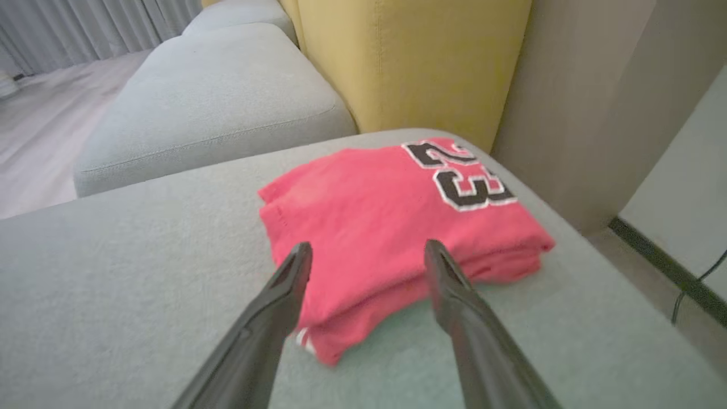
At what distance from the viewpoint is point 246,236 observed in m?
0.262

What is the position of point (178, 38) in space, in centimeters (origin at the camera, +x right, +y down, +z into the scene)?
(-75.8, -77.1, 110.5)

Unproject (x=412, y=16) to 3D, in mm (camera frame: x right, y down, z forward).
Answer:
(75, -324, 424)

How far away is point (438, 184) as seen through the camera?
222mm

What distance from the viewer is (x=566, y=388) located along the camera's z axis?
17.4 cm

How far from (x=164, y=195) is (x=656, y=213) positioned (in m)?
0.954

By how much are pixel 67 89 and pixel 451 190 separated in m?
3.193

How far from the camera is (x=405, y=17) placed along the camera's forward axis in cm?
42.4

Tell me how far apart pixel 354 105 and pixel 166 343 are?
0.543 meters

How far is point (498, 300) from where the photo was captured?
0.213m

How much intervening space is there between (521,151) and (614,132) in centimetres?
16.3

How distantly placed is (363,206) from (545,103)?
0.510 m

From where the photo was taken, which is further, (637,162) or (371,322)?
(637,162)

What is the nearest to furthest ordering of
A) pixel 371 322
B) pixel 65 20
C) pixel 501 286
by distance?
pixel 371 322 → pixel 501 286 → pixel 65 20

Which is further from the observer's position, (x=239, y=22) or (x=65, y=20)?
(x=65, y=20)

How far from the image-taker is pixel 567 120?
0.489 m

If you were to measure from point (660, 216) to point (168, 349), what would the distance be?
0.920m

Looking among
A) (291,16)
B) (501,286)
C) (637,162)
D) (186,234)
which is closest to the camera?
(501,286)

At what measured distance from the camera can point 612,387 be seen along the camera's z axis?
0.173m

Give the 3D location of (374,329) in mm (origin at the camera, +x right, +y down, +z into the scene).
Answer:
(7, 73, 198)

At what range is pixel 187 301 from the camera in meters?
0.215

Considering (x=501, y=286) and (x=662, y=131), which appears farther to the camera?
(x=662, y=131)

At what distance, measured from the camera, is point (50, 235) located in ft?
0.934
